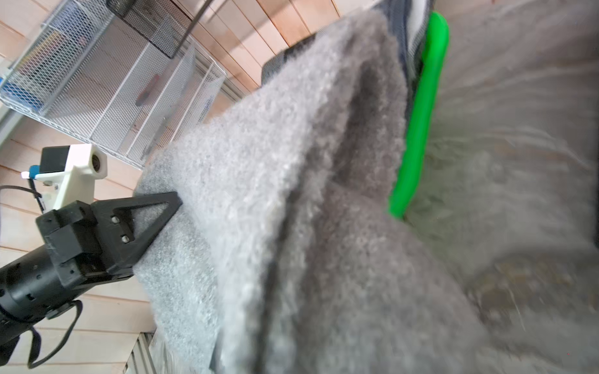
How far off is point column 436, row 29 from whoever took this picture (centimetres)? The camera is 23.1 centimetres from point column 436, row 29.
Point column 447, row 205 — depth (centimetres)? I'd say 25.1 centimetres.
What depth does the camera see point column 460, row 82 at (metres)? Close to 0.295 metres.
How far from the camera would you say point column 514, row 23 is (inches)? Looks like 11.2 inches.
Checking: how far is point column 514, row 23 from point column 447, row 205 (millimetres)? I get 233 millimetres.
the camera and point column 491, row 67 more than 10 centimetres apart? Yes
